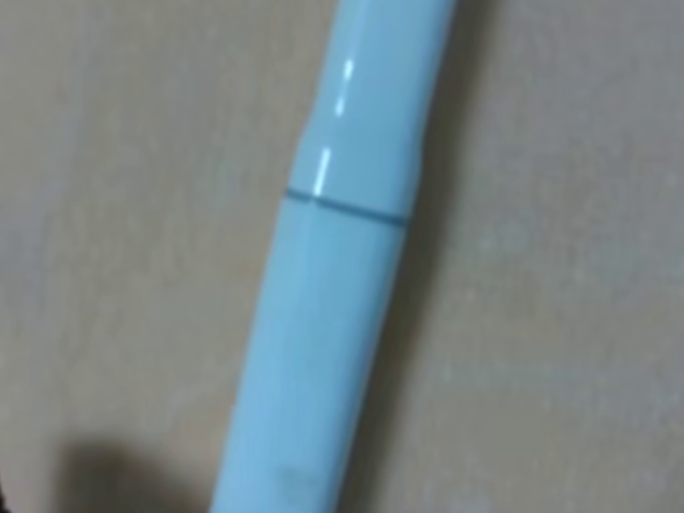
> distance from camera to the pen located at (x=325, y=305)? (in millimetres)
It's roughly 112 millimetres from the lens.
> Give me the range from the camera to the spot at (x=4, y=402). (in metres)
Roughly 0.129 metres from the viewpoint.
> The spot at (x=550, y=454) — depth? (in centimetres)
About 12.6 centimetres from the camera.
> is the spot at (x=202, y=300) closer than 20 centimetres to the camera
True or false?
true
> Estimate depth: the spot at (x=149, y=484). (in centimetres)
That's 12.9 centimetres.
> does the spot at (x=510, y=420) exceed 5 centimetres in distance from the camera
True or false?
true
